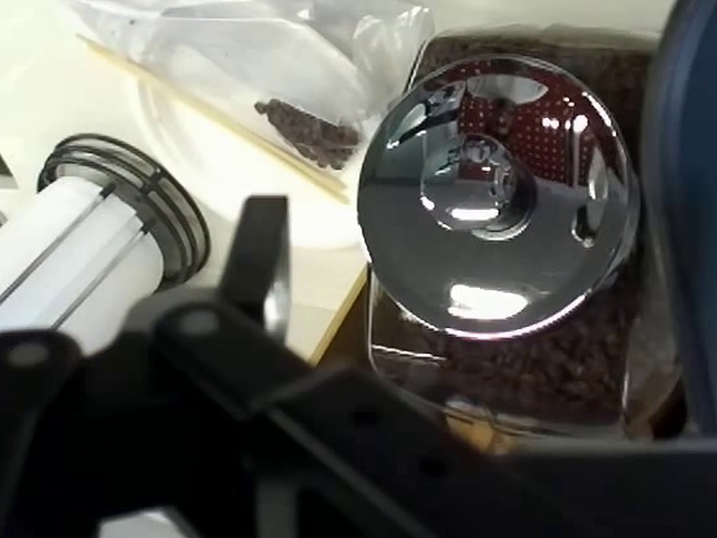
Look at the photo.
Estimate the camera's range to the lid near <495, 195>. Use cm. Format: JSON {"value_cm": 40.9}
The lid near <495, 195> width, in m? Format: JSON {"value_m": 0.126}
